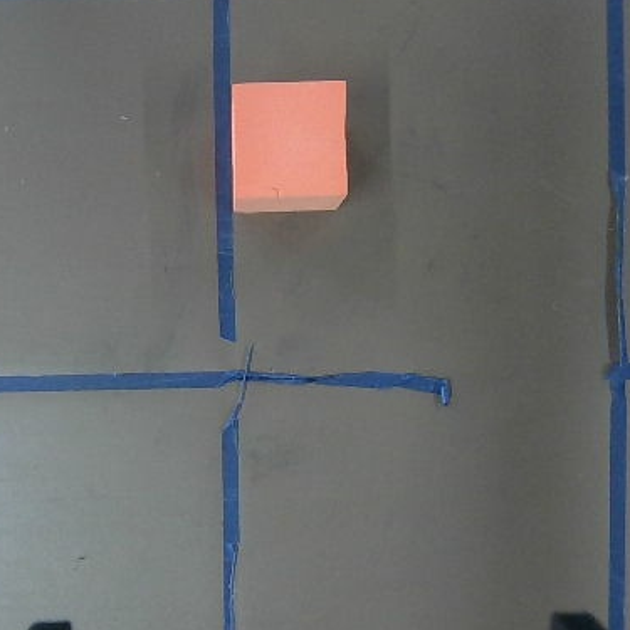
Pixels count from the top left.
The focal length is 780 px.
<question>Could you tell me the width of the orange block seen at [288, 121] (centimeters)?</question>
<answer>5.9 cm</answer>
<question>Tell me how far into the scene the orange block seen at [288, 121] sits, measured from the camera. I need it in centimeters.</question>
<answer>41.5 cm</answer>
